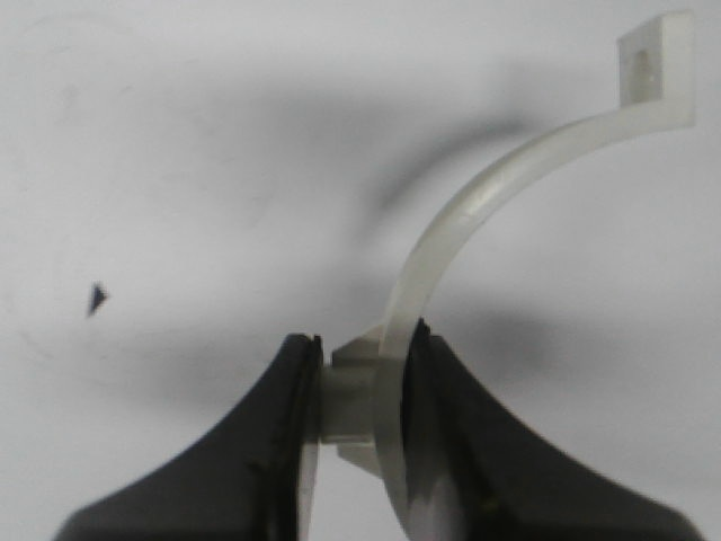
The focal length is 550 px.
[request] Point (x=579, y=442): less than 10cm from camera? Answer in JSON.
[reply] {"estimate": false}
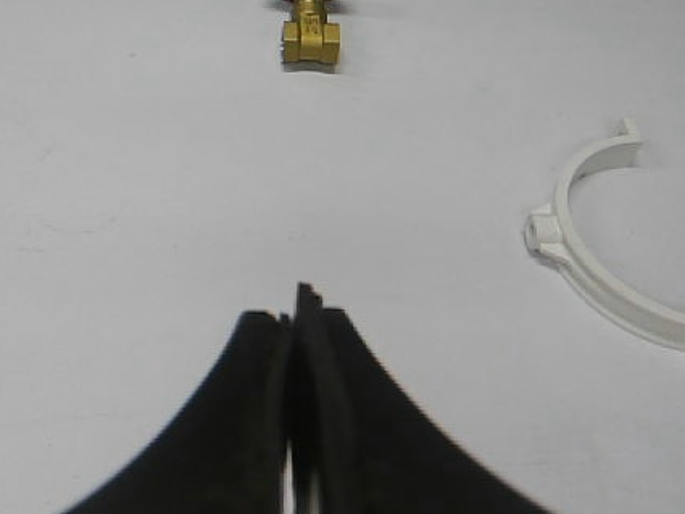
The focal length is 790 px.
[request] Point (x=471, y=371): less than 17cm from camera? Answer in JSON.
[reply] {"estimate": false}
